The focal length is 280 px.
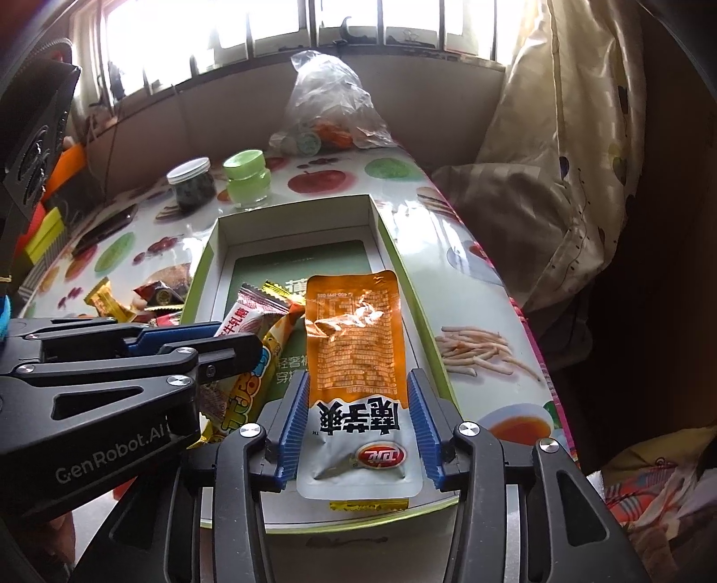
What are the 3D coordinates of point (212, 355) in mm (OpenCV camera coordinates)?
(-58, 20, 98)

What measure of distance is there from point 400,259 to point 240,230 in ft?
0.523

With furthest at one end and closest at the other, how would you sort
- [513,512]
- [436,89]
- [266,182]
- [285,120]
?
[436,89] > [285,120] > [266,182] > [513,512]

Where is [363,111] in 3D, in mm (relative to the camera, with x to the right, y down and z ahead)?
(10, -301, 353)

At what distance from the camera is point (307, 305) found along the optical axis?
152mm

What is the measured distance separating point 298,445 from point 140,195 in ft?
2.146

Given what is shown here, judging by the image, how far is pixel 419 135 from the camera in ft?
1.757

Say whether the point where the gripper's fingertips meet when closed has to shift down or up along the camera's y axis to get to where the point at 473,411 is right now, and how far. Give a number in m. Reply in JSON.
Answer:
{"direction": "down", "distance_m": 0.024}

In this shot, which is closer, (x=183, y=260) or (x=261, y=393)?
(x=261, y=393)

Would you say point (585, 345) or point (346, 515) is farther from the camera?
point (585, 345)

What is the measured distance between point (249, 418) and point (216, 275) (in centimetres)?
13.6

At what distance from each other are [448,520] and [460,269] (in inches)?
7.29

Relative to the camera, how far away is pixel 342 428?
0.109m

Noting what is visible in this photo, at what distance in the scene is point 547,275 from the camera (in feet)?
1.363

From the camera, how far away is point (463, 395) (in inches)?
5.77

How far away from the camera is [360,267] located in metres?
0.222

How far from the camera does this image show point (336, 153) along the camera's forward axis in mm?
441

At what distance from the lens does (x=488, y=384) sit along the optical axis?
0.491ft

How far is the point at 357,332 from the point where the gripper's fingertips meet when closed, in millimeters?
24

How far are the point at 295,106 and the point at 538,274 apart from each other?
534 mm

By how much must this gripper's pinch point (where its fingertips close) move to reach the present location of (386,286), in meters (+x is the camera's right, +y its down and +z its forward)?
(0.015, -0.047, 0.025)

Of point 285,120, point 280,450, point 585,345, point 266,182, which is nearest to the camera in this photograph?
point 280,450

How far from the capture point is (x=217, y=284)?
21.3cm

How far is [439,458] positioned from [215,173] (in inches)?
21.87

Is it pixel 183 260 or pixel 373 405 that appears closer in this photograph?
pixel 373 405

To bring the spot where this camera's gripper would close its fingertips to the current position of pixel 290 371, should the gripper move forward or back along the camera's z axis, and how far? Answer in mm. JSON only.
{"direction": "forward", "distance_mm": 33}

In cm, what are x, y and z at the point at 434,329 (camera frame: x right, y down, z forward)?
(5.1, 1.6, 17.9)
